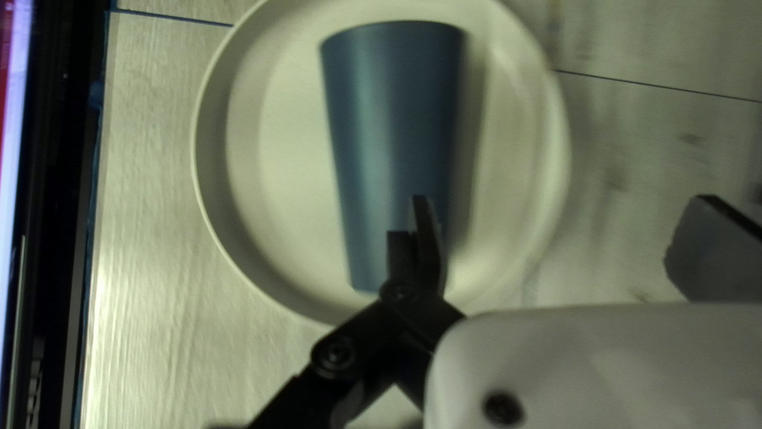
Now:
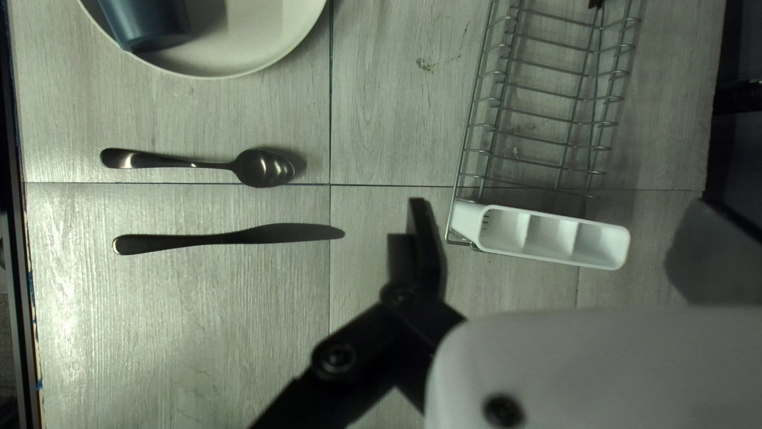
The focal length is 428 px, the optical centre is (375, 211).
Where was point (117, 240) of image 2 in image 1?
out of view
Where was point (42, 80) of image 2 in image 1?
[128, 352]
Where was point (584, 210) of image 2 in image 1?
out of view
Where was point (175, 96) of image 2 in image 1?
hidden
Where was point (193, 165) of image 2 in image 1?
out of view
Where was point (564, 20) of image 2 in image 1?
out of view
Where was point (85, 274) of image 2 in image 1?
out of view
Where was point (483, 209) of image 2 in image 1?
out of view
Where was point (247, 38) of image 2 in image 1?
hidden
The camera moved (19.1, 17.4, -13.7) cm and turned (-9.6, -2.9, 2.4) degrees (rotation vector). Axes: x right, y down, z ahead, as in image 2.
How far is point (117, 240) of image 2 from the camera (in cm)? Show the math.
Match in image 1: out of view, so can't triangulate
Depth by eye ≈ 44.7 cm
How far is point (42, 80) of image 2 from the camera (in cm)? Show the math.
Match in image 1: (128, 352)
Lens distortion: small
Without the rotation = (128, 352) rotated by (9.6, 2.9, -2.4) degrees = (170, 282)
Parallax in y = 282 − 80 = 202 px
Pixels from centre = 282 − 211 = 71 px
Depth = (focal length × move down − pixels from centre × move ahead) / parallax = (428 × 17.4 − 71 × (-13.7)) / 202 = (7447.2 − (-972.7)) / 202 = 8419.9 / 202 = 41.7 cm
